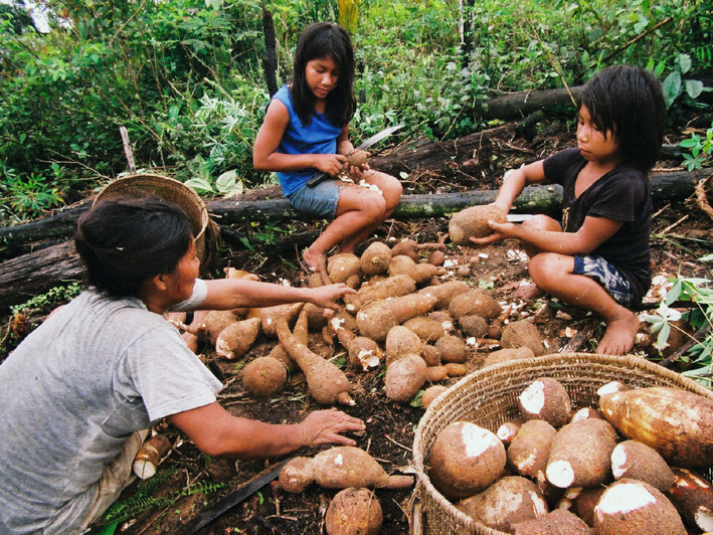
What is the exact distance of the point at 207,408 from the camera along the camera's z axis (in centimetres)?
157

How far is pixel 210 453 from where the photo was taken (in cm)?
159

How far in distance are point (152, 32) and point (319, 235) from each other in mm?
3571

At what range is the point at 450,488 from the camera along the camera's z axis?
5.00ft

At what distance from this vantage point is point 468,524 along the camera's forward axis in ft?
4.09

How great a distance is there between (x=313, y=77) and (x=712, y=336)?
2489 millimetres

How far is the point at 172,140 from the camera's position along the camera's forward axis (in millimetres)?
5279

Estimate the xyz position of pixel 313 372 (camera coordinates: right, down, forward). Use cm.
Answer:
(-21, 52, 230)

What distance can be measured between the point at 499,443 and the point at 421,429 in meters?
0.29

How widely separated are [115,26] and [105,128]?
3.70 ft

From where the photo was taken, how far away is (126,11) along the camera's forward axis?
533cm

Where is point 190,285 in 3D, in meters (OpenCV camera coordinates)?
(-0.61, 0.06, 1.74)

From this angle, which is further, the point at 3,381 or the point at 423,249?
the point at 423,249

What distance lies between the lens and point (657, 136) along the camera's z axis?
2.08 m

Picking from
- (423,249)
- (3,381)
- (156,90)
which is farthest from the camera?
(156,90)

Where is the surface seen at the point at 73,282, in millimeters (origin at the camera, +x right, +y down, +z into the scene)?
(-2170, 112, 3665)

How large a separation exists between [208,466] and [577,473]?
1.48 metres

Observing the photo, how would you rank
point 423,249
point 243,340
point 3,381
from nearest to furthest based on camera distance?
point 3,381 < point 243,340 < point 423,249

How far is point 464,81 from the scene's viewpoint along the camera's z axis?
15.7ft

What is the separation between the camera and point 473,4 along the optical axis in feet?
17.0

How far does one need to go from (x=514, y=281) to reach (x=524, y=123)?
7.22ft

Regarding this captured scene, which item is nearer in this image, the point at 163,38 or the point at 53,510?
the point at 53,510

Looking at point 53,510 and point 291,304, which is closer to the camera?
point 53,510
